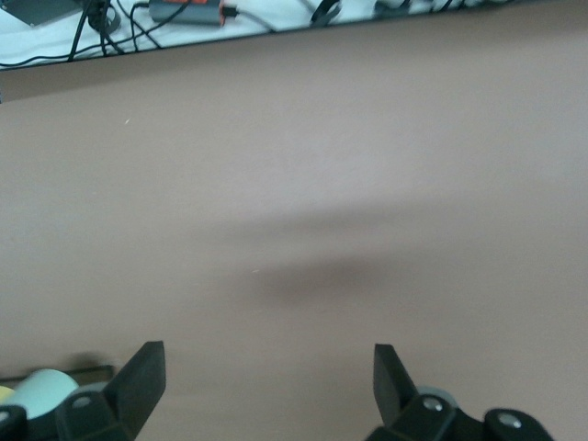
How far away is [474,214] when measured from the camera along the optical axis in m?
0.480

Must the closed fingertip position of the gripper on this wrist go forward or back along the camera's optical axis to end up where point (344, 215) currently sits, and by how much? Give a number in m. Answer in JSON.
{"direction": "forward", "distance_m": 0.325}

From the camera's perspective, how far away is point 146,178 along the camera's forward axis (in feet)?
1.638

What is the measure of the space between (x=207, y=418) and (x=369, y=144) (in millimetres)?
462

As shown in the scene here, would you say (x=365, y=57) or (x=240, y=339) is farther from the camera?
(x=240, y=339)

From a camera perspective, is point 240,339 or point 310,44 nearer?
point 310,44

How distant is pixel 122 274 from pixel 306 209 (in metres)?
0.283

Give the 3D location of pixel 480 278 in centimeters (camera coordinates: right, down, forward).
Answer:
(25.3, 7.8, 48.7)

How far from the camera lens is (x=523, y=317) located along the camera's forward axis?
488mm

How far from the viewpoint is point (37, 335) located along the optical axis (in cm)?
52.8

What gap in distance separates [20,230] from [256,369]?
40.1 centimetres

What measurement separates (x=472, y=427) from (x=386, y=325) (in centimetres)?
41.5

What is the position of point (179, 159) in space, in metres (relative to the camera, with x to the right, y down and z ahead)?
(-0.163, -0.087, 0.495)

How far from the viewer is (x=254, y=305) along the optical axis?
507 mm

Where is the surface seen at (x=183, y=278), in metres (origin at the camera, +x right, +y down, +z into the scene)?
(-0.162, 0.082, 0.509)

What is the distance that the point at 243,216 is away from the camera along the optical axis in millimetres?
497

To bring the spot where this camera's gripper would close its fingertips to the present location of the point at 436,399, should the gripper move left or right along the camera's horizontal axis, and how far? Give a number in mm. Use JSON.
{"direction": "right", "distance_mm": 53}

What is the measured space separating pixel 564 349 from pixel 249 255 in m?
0.457

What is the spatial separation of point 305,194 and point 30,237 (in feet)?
1.334

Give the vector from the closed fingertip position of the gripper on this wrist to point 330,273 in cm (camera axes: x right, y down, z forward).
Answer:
(5.8, 1.2, 33.3)

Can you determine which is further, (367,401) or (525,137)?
(367,401)

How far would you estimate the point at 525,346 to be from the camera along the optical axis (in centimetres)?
49.2

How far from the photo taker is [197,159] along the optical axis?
493 mm

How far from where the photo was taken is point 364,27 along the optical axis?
0.467m

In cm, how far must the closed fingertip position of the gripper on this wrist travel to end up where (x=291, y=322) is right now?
35.2
